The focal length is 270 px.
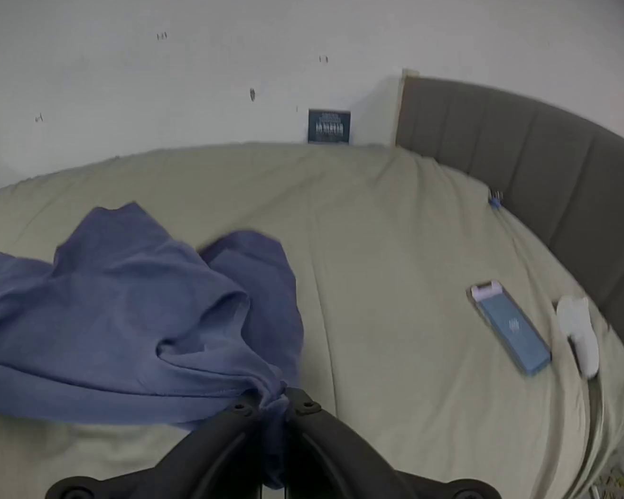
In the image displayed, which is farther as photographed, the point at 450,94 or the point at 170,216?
the point at 450,94

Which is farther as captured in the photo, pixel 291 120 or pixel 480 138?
pixel 291 120

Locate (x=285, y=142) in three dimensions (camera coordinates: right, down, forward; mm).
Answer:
(-99, -447, 1070)

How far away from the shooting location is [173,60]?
77.8 cm

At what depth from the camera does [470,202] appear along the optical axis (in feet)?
1.736

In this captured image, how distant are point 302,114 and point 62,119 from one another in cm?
104.6

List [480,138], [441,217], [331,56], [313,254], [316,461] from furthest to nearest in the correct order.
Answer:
[331,56]
[480,138]
[441,217]
[313,254]
[316,461]

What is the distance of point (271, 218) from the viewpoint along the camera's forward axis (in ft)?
1.403

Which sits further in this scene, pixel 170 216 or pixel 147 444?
pixel 170 216

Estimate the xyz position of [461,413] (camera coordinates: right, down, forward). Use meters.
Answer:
(0.144, 0.144, 0.195)

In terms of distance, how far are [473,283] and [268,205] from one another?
351mm

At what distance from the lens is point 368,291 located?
313 millimetres

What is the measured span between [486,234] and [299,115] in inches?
33.67

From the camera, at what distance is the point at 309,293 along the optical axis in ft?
0.985

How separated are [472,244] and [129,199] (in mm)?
665

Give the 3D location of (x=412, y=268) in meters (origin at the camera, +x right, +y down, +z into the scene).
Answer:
(0.138, 0.024, 0.355)

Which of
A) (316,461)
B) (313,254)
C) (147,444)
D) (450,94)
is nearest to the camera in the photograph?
(316,461)

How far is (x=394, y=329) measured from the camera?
10.65 inches

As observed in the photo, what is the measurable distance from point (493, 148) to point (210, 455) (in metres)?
0.748

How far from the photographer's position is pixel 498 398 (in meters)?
0.206

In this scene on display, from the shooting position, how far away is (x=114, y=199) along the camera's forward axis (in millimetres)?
479

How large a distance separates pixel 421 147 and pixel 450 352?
792 mm

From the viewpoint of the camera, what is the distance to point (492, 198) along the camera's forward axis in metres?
0.529
